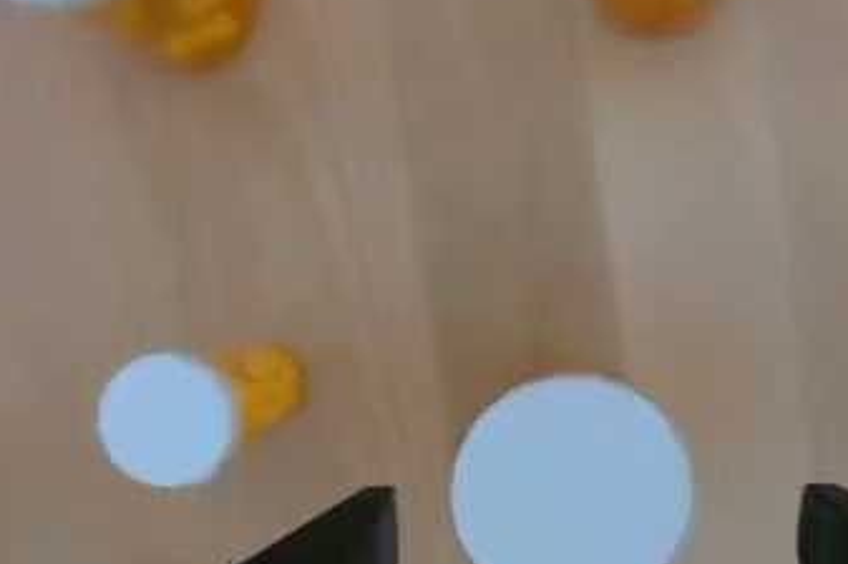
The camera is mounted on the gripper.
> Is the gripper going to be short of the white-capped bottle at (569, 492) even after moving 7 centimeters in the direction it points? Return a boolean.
False
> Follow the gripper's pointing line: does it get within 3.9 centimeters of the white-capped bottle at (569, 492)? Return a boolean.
True
